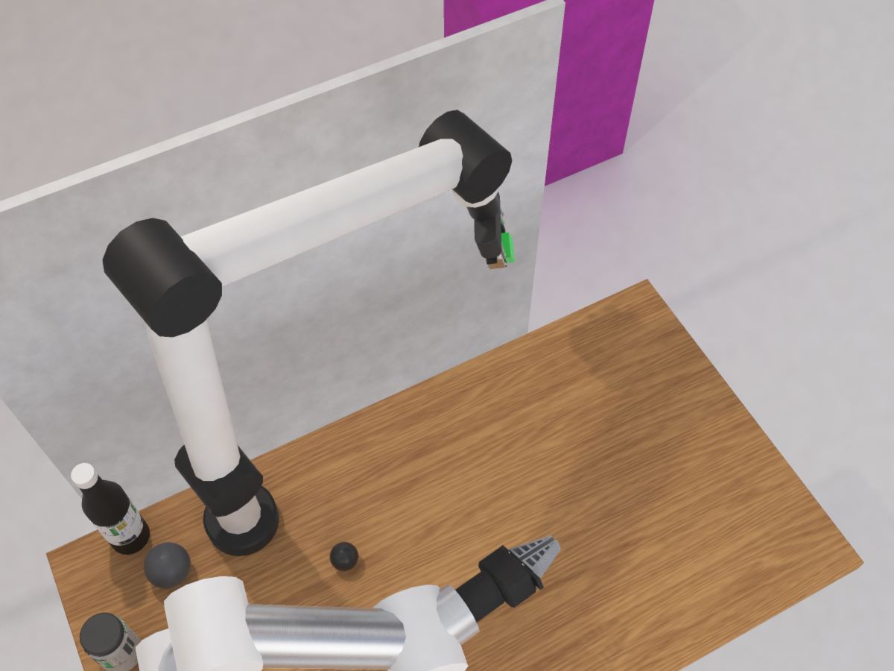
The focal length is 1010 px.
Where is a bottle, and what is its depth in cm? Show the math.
Location: (111, 511)
Edges: (91, 521), (125, 494)
Size in pixels = sqrt((125 - 91)^2 + (521 - 494)^2) = 43 px
Actual size: about 5.7 cm
Depth = focal length * actual size / size in pixels = 1010 * 5.7 / 43 = 133.9 cm
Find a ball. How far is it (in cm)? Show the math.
Location: (167, 565)
Edges: (144, 565), (190, 565)
Size in pixels = 190 - 144 = 46 px
Actual size: about 6.4 cm
Depth = focal length * actual size / size in pixels = 1010 * 6.4 / 46 = 140.5 cm
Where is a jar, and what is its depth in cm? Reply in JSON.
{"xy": [109, 642], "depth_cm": 135.4}
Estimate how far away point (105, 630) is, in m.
1.36
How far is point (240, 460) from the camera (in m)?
1.36
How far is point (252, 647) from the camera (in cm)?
118.3
